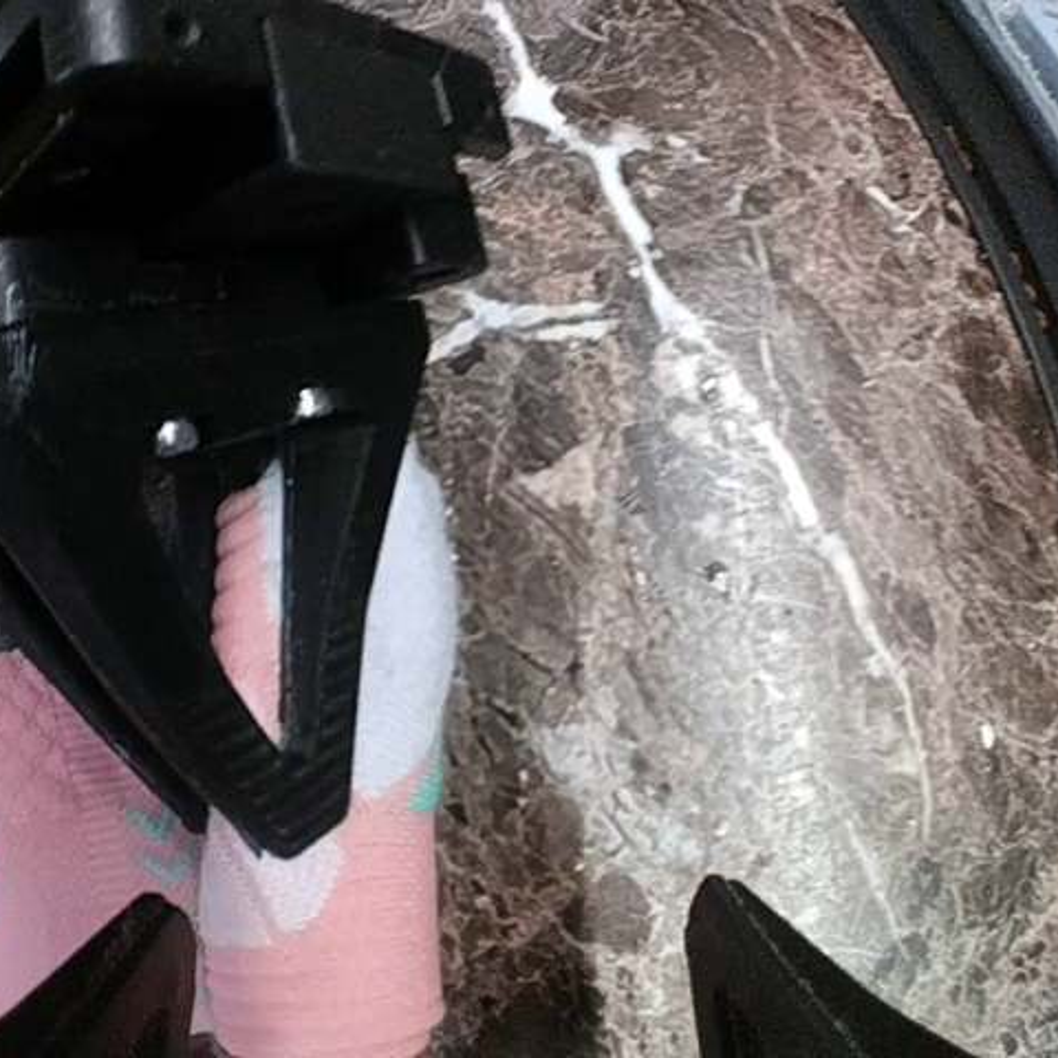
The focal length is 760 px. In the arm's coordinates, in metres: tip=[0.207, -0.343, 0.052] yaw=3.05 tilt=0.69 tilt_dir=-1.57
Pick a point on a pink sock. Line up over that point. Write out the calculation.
Pink sock: at (322, 937)
Going straight down, the gripper lands at: (459, 879)
Offset right in the picture ≈ -0.019 m
Offset up in the picture ≈ -0.004 m
Picture right, in the arm's axes = (cos(yaw), sin(yaw)) = (cos(3.05), sin(3.05)) = (-0.996, 0.091)
Picture up, in the arm's axes = (-sin(yaw), cos(yaw)) = (-0.091, -0.996)
Move = offset right * picture right + offset up * picture up = -0.019 * (-0.996, 0.091) + (-0.004) * (-0.091, -0.996) = (0.019, 0.002) m
Target = tip + move = (0.207, -0.343) + (0.019, 0.002) = (0.226, -0.341) m
Length of the move = sqrt(0.019^2 + 0.002^2) = 0.019 m
Lined up before moving (within 0.02 m)? 0.019 < 0.02, so yes
